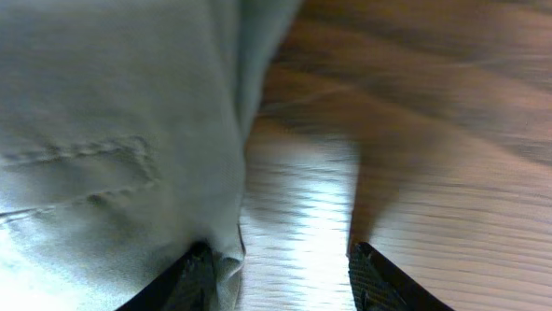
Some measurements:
What's the distance to the surface at <282, 303> from the camera position? Answer in centimeters. 11.2 cm
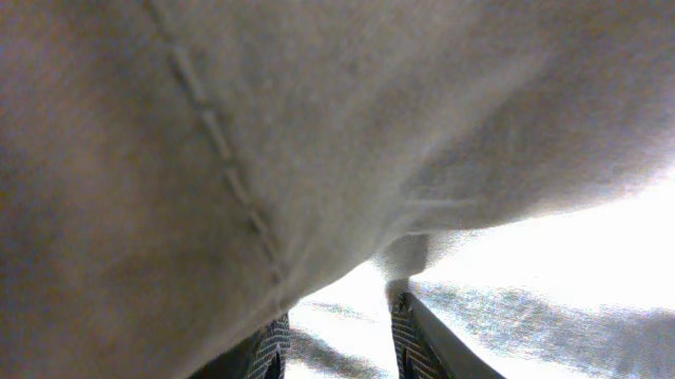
What's the distance to the surface at <428, 299> from the camera position? Answer in centimeters. 11.6 cm
